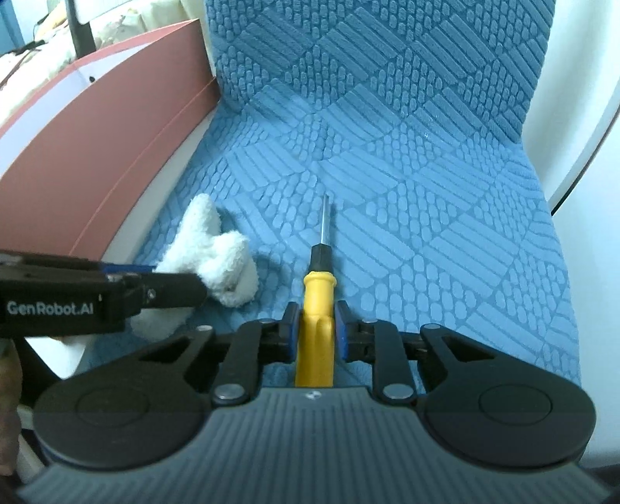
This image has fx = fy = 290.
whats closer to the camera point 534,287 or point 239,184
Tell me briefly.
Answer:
I'd say point 534,287.
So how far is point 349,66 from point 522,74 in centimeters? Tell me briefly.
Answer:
About 17.8 cm, straight-line.
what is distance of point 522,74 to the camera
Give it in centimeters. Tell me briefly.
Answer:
Its depth is about 18.3 cm.
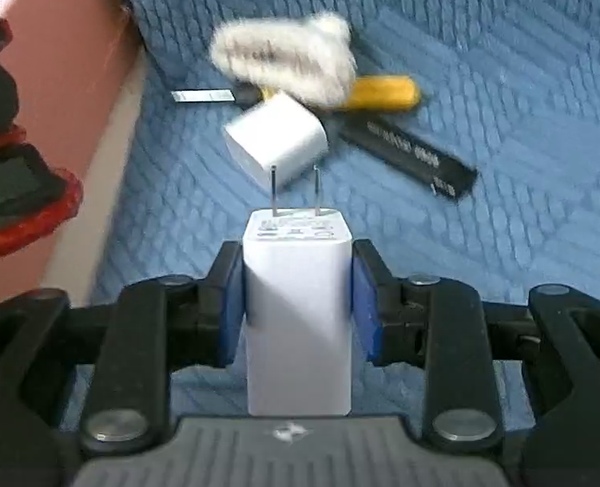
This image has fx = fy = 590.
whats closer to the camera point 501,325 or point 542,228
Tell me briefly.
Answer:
I'd say point 501,325.
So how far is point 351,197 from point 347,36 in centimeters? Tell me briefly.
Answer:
About 9.2 cm, straight-line.
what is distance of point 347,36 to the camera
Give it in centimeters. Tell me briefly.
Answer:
Its depth is about 31.8 cm.
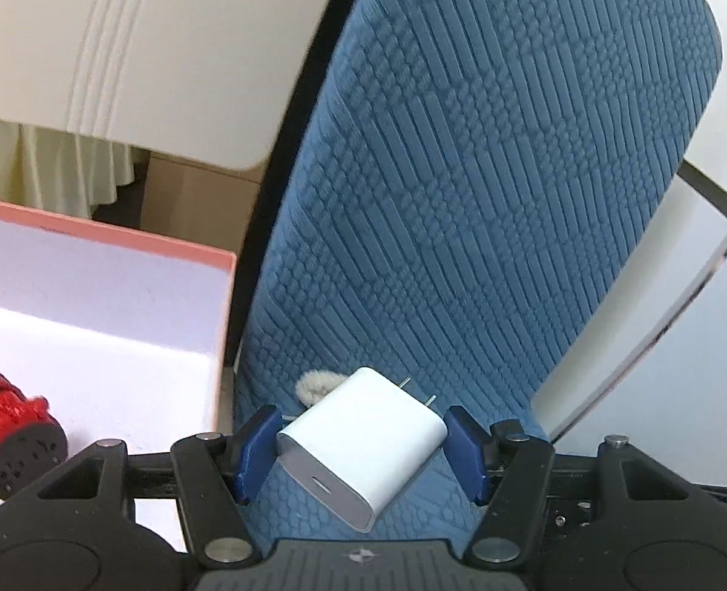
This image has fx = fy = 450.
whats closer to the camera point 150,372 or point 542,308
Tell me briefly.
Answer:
I'd say point 150,372.
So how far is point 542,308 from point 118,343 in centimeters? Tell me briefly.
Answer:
About 40.1 cm, straight-line.
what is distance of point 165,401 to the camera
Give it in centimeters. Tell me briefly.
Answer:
Its depth is about 33.8 cm.
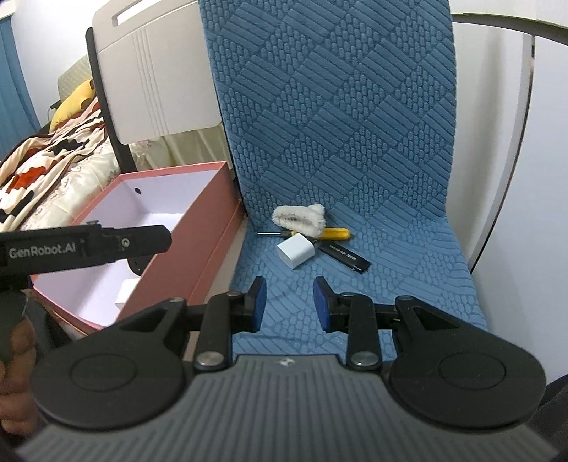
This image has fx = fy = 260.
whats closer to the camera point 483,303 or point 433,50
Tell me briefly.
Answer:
I'd say point 433,50.
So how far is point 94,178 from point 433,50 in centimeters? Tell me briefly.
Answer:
About 68.6 cm, straight-line.
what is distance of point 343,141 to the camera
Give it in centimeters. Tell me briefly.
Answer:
Its depth is about 35.2 cm.
